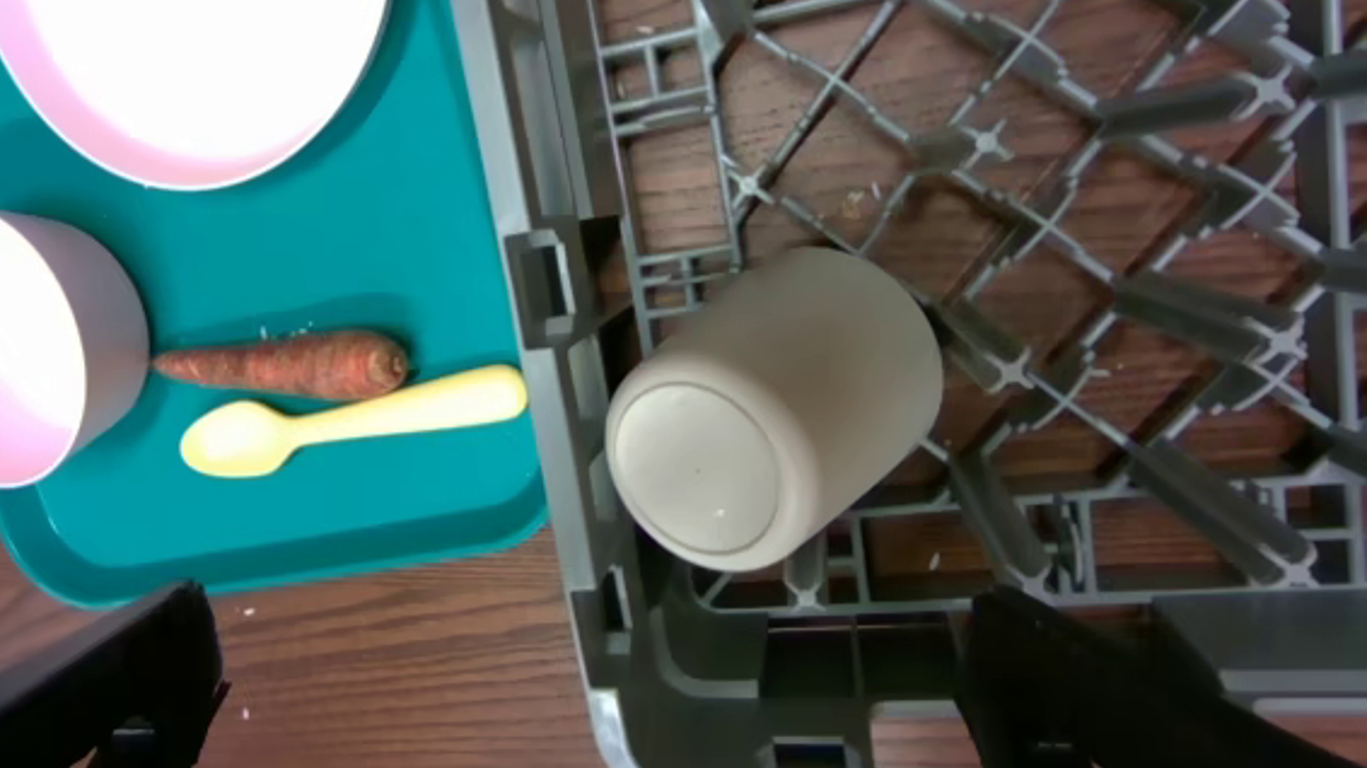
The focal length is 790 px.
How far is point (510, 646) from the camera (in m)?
0.339
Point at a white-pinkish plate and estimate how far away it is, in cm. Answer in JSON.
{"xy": [184, 18], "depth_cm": 31.0}
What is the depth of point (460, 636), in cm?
34.4
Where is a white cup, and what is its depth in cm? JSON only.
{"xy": [774, 409], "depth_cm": 16.7}
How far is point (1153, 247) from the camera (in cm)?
24.5
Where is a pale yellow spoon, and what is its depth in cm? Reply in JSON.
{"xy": [242, 438], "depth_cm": 33.1}
